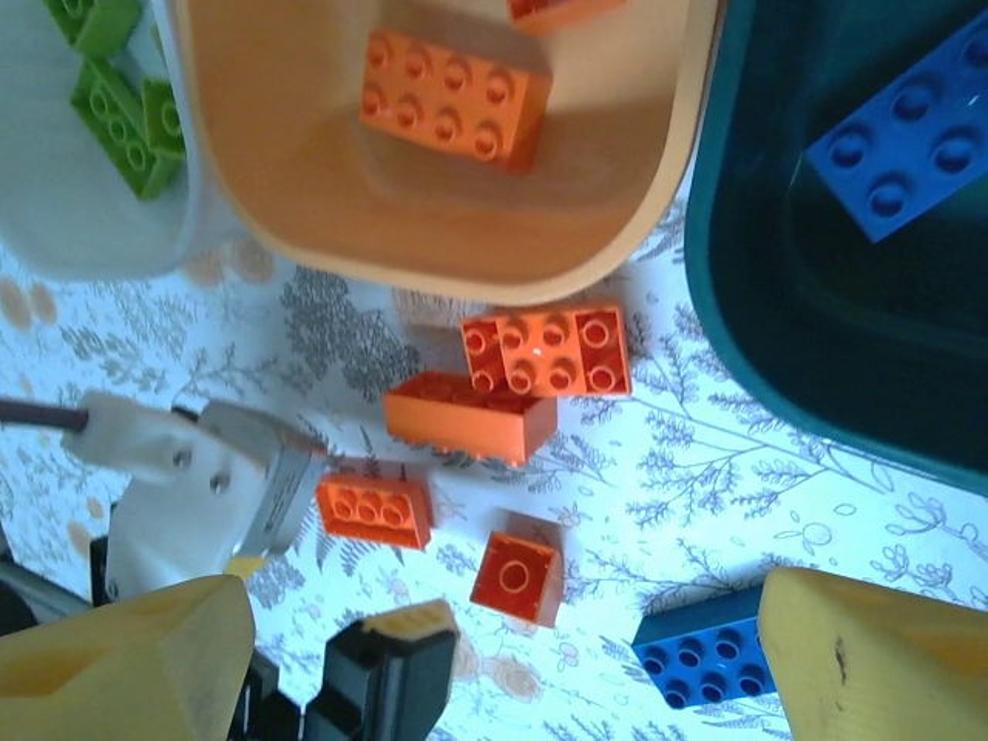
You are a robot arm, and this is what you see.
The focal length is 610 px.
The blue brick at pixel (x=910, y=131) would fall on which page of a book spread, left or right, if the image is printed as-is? Right
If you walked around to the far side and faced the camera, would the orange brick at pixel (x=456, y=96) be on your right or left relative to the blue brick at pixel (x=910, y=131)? Right
